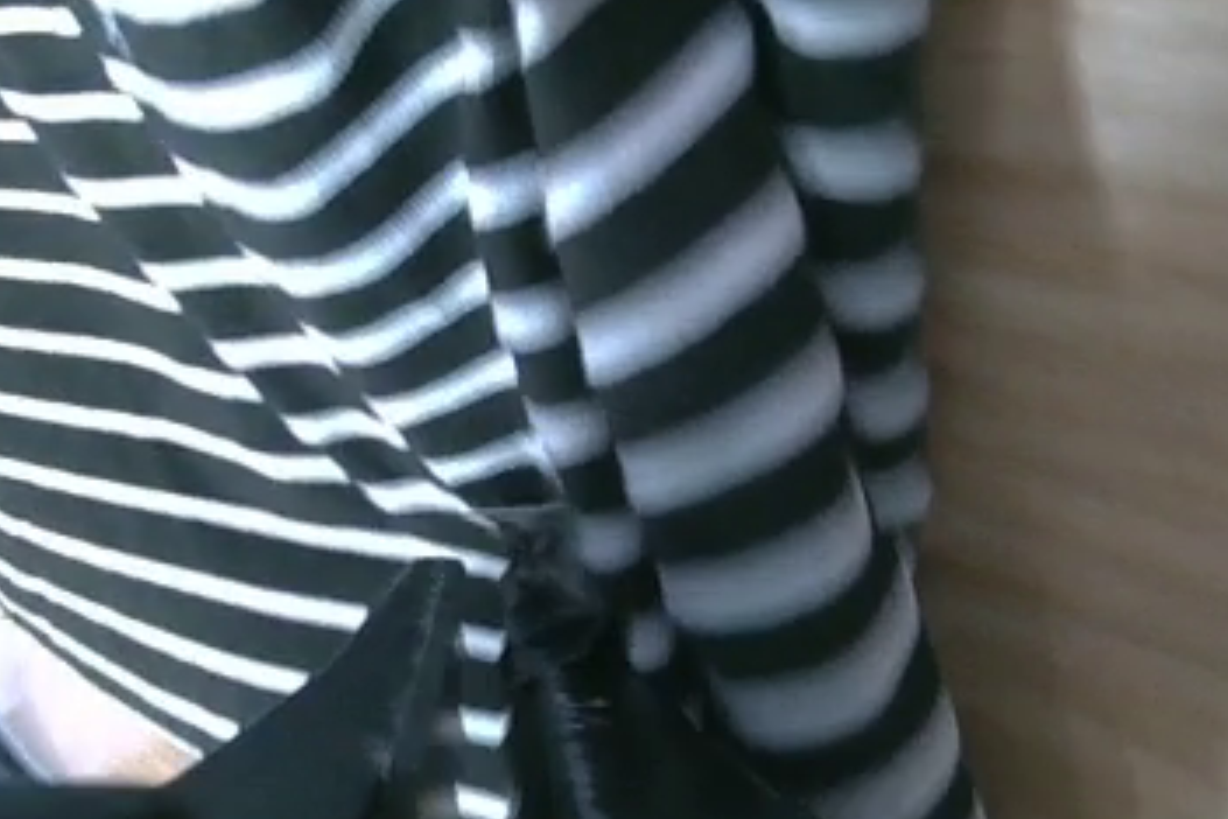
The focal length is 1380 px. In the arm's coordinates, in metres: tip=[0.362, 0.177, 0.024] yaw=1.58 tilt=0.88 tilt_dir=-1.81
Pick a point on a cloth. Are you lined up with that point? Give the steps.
Cloth: pixel (372, 1)
Going straight down, the gripper lands at: (572, 531)
Offset right in the picture ≈ -0.007 m
Offset up in the picture ≈ 0.065 m
Picture right, in the arm's axes = (cos(yaw), sin(yaw)) = (cos(1.58), sin(1.58)) = (-0.009, 1.000)
Picture up, in the arm's axes = (-sin(yaw), cos(yaw)) = (-1.000, -0.009)
Move = offset right · picture right + offset up · picture up = -0.007 · (-0.009, 1.000) + 0.065 · (-1.000, -0.009) = (-0.065, -0.008) m
Target = tip + move = (0.362, 0.177) + (-0.065, -0.008) = (0.297, 0.169) m
Distance to move = √((-0.065)² + (-0.008)²) = 0.065 m
Lined up (within 0.02 m)? 0.065 ≥ 0.02, so no
